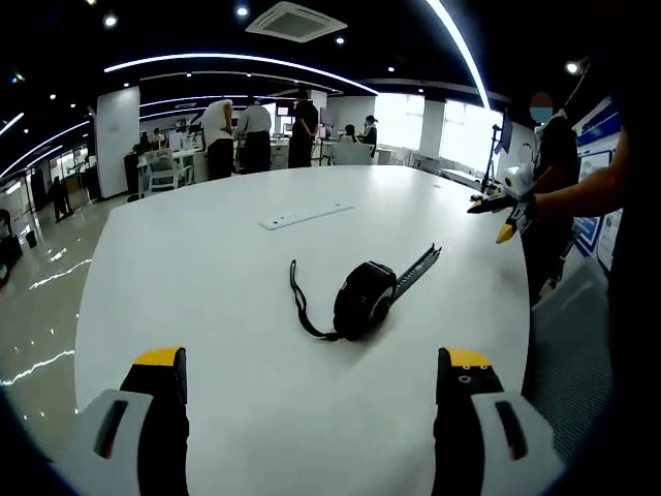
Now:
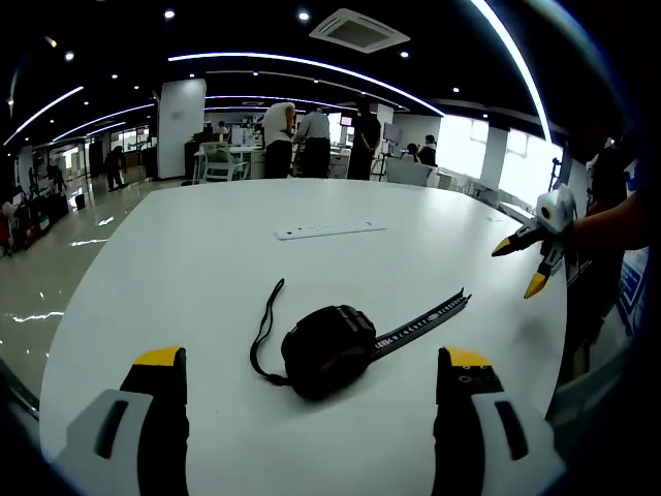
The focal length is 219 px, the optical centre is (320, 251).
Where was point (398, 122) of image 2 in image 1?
[332, 105]
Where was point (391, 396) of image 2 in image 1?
[414, 326]
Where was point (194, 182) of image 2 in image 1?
[140, 195]
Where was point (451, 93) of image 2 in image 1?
[386, 72]
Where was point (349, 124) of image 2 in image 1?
[285, 114]
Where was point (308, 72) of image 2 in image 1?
[242, 67]
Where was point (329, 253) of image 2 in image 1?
[317, 234]
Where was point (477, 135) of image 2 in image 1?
[413, 110]
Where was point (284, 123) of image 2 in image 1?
[224, 121]
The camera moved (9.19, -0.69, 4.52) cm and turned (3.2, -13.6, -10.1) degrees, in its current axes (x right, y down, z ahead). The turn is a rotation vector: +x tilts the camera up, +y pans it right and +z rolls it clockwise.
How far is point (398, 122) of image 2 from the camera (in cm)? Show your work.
In image 1: (332, 105)
Lens distortion: too large to triangulate
Depth ≈ 615.8 cm
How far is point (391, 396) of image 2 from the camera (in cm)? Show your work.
In image 1: (414, 326)
Lens distortion: too large to triangulate
Depth ≈ 18.0 cm
